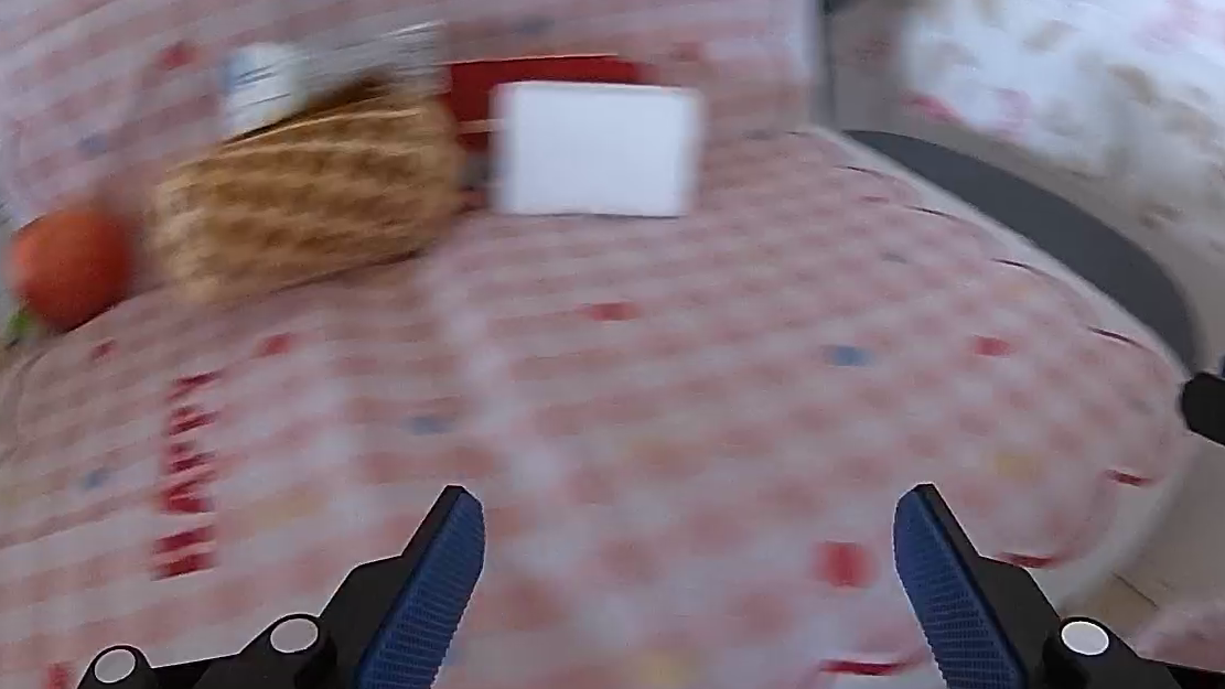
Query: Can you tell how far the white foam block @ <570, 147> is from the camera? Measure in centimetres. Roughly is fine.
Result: 34 cm
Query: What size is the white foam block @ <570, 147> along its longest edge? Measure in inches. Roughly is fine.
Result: 4 in
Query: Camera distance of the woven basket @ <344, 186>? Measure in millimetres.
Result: 266 mm
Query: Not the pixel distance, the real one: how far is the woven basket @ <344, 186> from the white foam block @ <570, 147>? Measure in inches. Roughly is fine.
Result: 5 in
